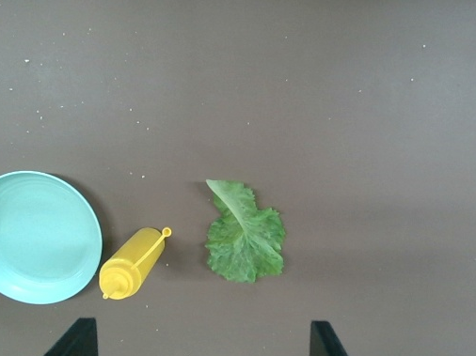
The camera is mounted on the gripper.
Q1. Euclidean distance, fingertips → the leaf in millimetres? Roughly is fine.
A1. 360 mm

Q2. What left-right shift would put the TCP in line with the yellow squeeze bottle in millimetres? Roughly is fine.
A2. 104 mm to the left

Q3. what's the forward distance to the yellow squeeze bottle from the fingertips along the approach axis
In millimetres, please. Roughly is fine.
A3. 225 mm

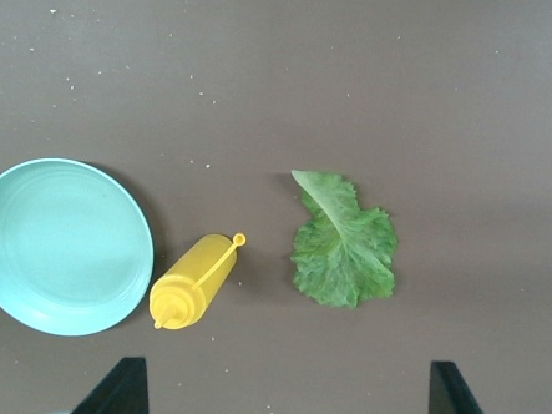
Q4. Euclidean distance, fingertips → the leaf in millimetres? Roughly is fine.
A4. 360 mm

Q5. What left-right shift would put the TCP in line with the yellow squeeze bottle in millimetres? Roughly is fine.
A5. 103 mm to the left

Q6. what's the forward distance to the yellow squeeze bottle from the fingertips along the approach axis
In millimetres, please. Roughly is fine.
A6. 223 mm

